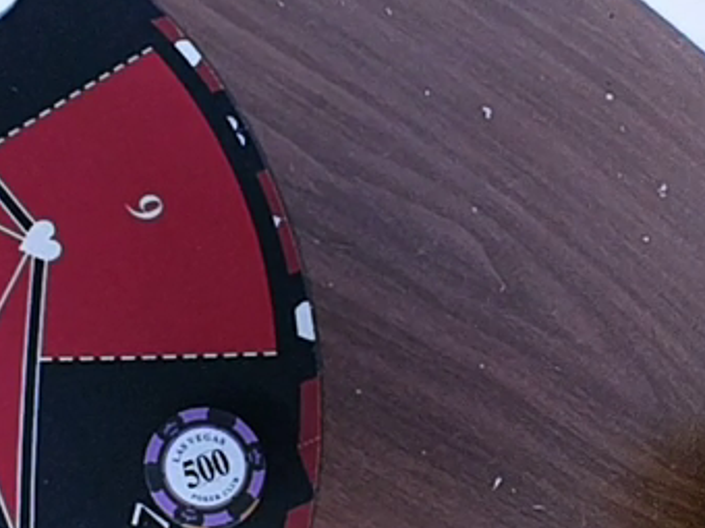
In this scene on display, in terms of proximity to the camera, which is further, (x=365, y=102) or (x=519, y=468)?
(x=365, y=102)

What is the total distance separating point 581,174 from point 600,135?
31mm

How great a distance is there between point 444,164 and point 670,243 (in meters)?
0.137

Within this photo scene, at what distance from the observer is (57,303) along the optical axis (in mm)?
243

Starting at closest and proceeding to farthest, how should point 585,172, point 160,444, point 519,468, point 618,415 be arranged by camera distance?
1. point 160,444
2. point 519,468
3. point 618,415
4. point 585,172

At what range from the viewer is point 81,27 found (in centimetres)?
27.9

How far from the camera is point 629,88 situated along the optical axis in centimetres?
37.9

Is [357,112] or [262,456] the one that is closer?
[262,456]

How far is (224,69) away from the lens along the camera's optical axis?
0.297 meters

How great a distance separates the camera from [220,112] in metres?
0.287

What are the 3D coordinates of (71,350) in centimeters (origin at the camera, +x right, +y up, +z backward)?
(-10.1, -3.2, -23.9)

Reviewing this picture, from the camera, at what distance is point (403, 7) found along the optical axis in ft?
1.118

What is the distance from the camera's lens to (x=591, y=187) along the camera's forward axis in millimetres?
344

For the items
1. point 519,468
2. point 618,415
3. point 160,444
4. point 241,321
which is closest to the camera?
point 160,444

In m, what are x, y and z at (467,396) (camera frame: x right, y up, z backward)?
(0.048, -0.055, -0.288)

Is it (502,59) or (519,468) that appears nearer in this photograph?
(519,468)

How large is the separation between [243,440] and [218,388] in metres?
0.032

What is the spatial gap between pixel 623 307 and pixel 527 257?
5.8cm

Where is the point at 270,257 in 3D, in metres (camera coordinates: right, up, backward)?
(-0.032, 0.002, -0.275)

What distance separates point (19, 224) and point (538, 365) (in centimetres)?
22.4

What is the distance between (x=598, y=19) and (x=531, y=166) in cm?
12.6

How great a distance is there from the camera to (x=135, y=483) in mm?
234

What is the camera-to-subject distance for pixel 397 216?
0.302 meters
